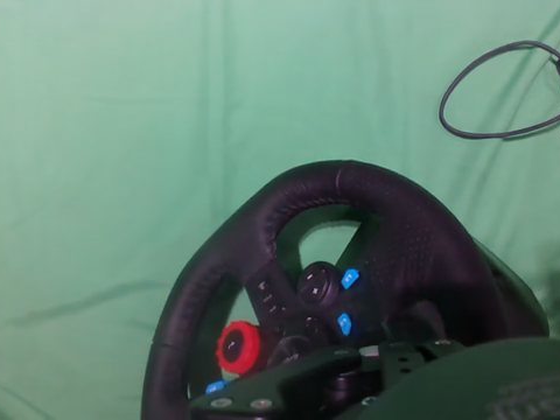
1. Tell me the distance from the camera to the spot at (x=76, y=356). Report lengths in cm.
50.6 centimetres
2. does the camera sit more than 80 centimetres from the spot at (x=183, y=77)
True or false?
false
3. Tell me how far it is between the spot at (x=538, y=105) and the spot at (x=222, y=131). Report lengths in cm.
28.6 centimetres
4. Camera-to-spot at (x=517, y=144) range? Report lengths in cm.
46.7 centimetres
5. Find the distance between the spot at (x=538, y=105) and the camera. Report lengths in cm.
46.3 centimetres
6. Distance of the spot at (x=133, y=200) from the lens? Report lengths in cm.
49.2 centimetres
